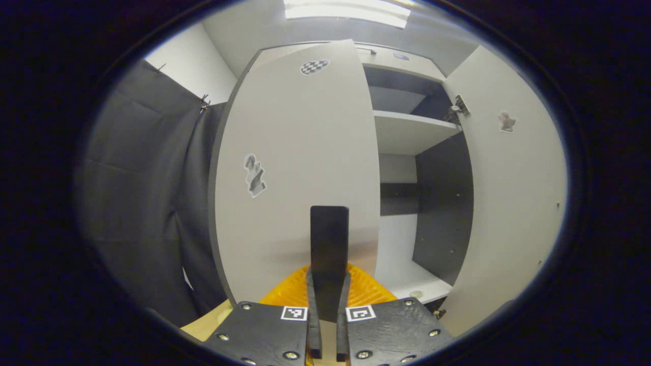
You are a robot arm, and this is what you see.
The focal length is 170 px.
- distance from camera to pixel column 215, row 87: 1.190 metres.
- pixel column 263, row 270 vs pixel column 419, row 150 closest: Pixel column 263, row 270.
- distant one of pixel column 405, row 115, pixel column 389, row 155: Pixel column 389, row 155.
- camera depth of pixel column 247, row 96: 0.249 metres.
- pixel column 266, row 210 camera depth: 0.202 metres.
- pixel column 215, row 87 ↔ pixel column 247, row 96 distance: 1.775 metres.
